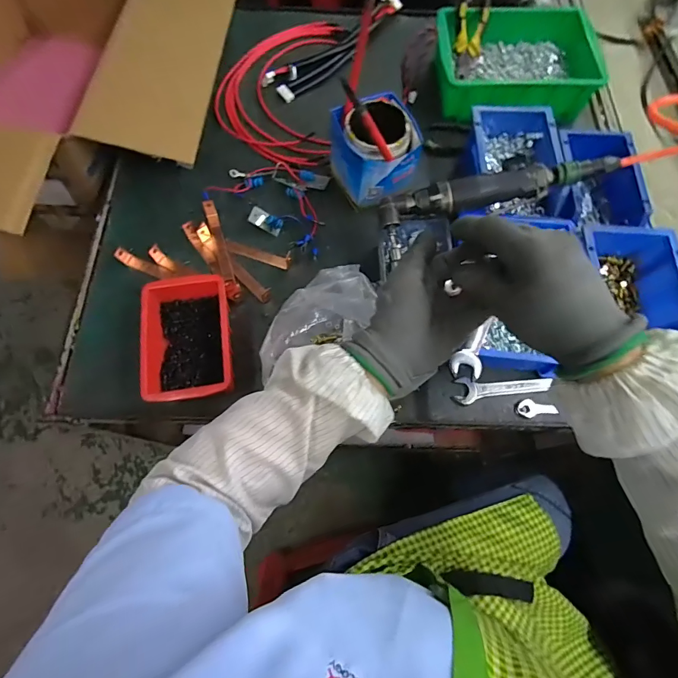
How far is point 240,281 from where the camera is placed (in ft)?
1.729

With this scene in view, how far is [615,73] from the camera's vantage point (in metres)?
0.709

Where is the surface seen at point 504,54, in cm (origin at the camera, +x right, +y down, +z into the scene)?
(27.8, -47.7, 65.4)

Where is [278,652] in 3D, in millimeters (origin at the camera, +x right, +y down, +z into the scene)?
(-28, 146, 182)

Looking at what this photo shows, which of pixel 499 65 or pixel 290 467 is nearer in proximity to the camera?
pixel 290 467

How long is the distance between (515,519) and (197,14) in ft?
3.176

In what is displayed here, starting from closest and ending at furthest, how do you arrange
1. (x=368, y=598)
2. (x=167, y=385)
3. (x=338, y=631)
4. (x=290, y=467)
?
(x=338, y=631), (x=368, y=598), (x=290, y=467), (x=167, y=385)

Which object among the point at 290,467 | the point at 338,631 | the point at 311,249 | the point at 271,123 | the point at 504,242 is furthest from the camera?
the point at 271,123

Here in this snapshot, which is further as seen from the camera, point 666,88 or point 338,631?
point 666,88

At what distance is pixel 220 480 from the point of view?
0.993 feet

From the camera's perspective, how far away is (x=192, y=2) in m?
0.673

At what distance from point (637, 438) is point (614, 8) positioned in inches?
38.08

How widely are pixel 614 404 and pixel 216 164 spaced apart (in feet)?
1.888

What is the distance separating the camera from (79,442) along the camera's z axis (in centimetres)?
111.5

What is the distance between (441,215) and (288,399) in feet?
1.084

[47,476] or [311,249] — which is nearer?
[311,249]

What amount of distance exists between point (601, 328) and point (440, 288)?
0.148m

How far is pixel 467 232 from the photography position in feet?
1.033

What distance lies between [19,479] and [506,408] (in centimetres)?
134.7

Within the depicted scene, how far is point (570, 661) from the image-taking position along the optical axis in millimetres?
523

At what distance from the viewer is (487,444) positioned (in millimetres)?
982

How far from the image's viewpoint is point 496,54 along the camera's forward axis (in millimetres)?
654

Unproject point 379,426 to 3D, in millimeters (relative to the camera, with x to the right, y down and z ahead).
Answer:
(32, 71, 316)
